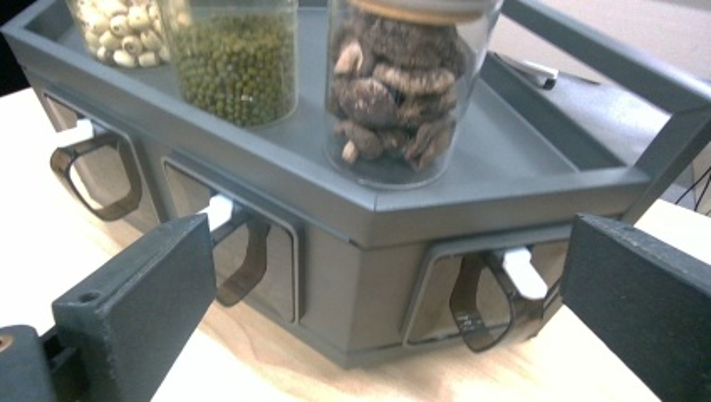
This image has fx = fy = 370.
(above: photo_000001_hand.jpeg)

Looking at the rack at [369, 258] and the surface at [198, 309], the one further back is the rack at [369, 258].
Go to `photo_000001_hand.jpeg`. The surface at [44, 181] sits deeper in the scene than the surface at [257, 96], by 0.147 m.
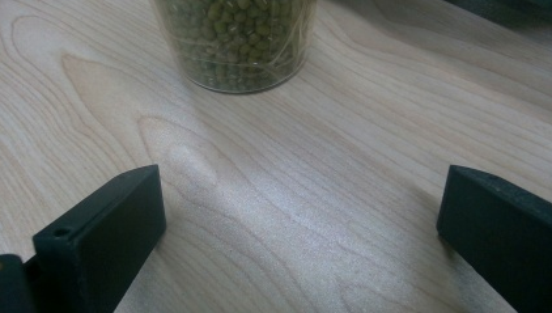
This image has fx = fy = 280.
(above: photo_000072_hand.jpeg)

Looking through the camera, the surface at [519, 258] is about 0.062 m away.
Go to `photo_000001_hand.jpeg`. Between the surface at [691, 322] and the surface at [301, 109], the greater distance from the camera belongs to the surface at [301, 109].
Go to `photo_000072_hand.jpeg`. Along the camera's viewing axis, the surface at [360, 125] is 0.128 m out.
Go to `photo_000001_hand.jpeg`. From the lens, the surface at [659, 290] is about 0.066 m away.
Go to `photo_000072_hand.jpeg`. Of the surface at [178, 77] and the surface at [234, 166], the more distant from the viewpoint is the surface at [178, 77].
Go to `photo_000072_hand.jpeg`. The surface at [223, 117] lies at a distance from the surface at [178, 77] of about 0.034 m.
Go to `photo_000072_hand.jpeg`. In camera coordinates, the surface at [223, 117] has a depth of 0.131 m.
